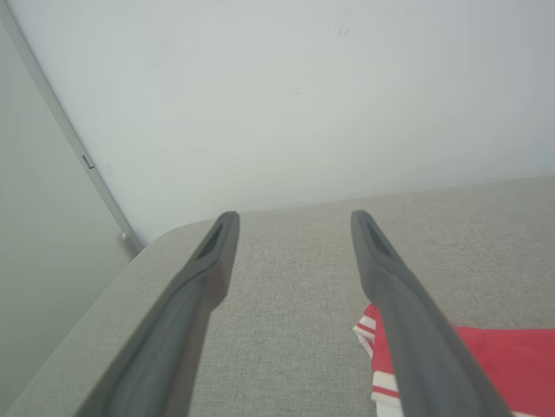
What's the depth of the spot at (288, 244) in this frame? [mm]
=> I'd estimate 395 millimeters.
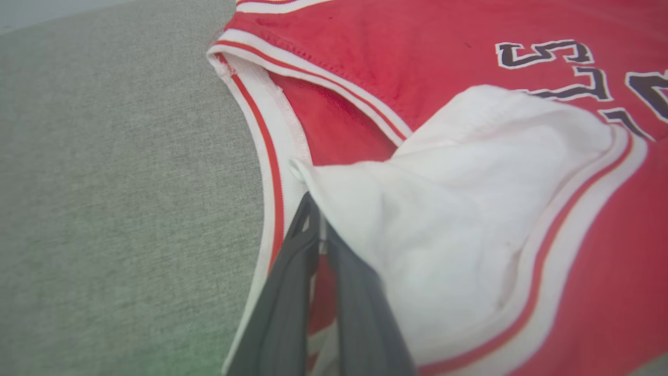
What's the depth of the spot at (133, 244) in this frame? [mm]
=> I'd estimate 100 millimeters.
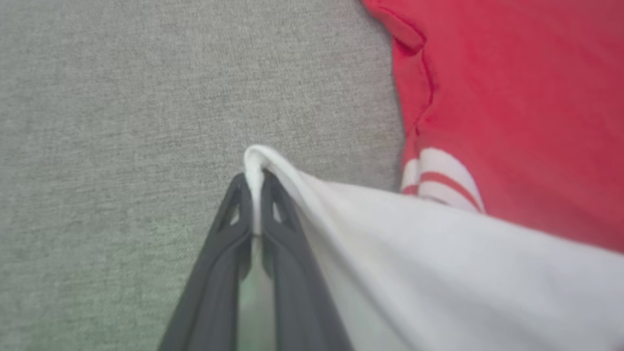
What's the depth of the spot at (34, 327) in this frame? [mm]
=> I'd estimate 85 millimeters.
